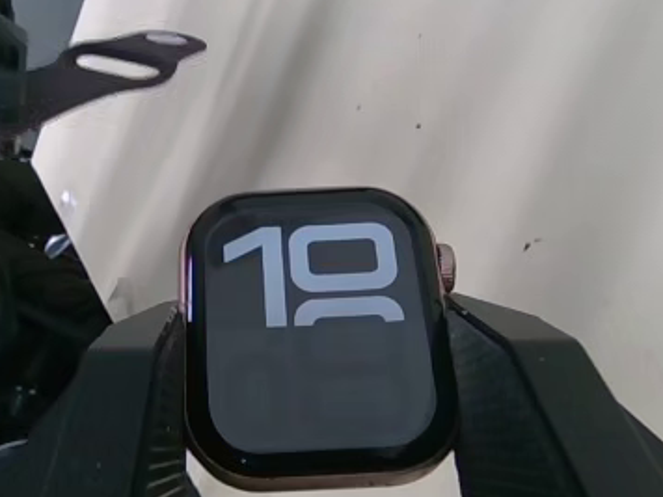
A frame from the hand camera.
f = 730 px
In this image, the depth of the thin dark purple-black strap at pixel (43, 92) is roughly 12 cm.
In this image, the depth of the spot at pixel (315, 352) is roughly 9 cm.
In this image, the depth of the spot at pixel (438, 17) is roughly 24 cm.
